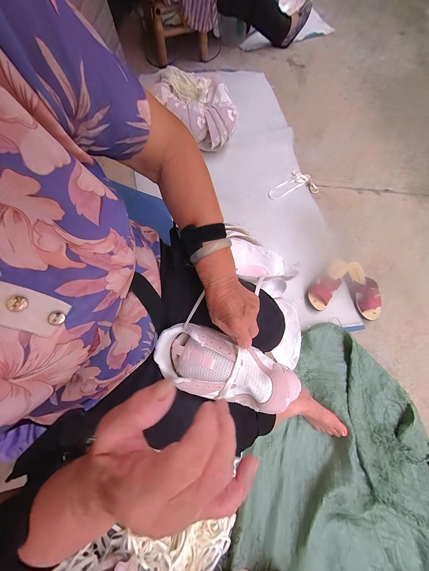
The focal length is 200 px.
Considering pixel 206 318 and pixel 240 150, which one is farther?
pixel 240 150

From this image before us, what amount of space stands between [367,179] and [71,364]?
1281 mm

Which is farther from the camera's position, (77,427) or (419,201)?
(419,201)

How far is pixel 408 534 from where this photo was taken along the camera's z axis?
0.569 metres

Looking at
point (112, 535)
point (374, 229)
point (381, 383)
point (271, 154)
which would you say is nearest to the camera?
point (112, 535)

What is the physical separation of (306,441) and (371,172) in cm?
114.5

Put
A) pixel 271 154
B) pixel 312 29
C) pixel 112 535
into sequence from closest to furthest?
pixel 112 535
pixel 271 154
pixel 312 29

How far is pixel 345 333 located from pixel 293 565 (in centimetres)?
65.8

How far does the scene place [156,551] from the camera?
0.532 metres

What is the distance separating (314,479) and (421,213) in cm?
113.6

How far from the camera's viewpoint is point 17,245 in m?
0.150

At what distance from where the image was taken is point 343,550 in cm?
55.0

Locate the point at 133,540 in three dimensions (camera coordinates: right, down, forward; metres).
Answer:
(-0.212, 0.670, 0.533)

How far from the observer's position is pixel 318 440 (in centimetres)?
64.3

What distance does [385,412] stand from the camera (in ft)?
2.160

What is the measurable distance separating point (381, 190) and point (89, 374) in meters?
1.277

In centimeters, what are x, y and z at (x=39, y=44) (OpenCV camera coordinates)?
(-11.3, -15.6, 13.2)

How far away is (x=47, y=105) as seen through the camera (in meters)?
0.144

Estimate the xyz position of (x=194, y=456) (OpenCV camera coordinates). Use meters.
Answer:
(-0.011, 0.094, 0.112)

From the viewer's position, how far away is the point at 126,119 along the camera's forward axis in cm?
19.1

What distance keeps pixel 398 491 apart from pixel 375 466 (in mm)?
83

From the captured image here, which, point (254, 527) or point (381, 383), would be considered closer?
point (254, 527)

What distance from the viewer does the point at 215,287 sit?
0.290 meters
